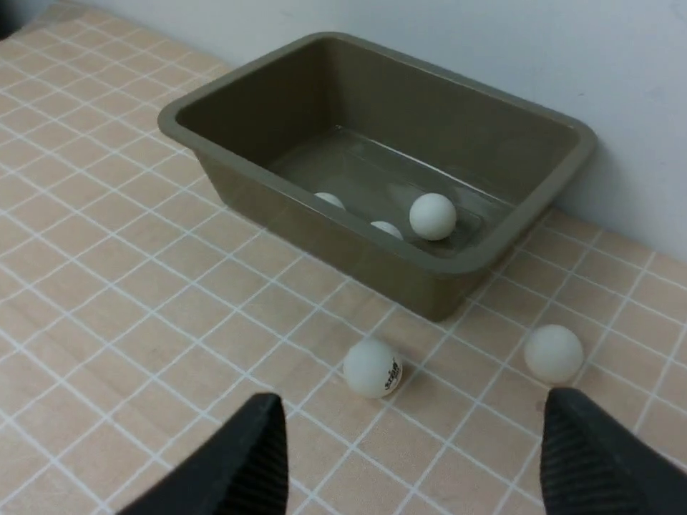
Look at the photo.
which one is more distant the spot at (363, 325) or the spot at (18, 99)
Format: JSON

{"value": "spot at (18, 99)"}

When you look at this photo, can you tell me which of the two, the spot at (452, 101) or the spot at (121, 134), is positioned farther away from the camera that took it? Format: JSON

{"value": "spot at (121, 134)"}

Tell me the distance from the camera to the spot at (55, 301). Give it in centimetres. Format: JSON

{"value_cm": 51.7}

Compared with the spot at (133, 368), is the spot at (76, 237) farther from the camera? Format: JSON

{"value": true}

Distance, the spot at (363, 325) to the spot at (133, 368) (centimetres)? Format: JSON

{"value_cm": 16.6}

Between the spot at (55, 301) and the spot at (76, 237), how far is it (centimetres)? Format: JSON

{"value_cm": 7.2}

